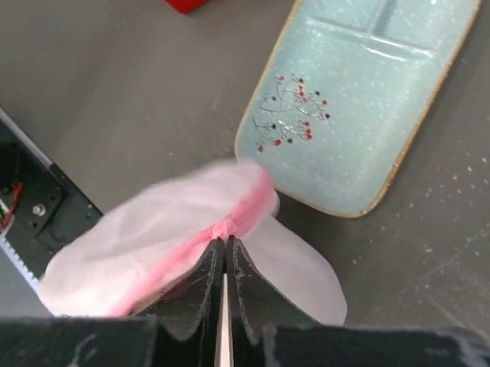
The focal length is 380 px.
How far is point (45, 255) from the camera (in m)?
0.441
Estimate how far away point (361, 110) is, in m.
0.313
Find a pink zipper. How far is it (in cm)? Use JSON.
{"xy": [239, 222], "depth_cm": 17.1}
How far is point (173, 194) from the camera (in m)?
0.208
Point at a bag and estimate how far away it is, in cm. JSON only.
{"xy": [150, 241], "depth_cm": 18.8}
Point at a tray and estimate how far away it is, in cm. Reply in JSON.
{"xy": [375, 31], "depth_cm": 31.4}
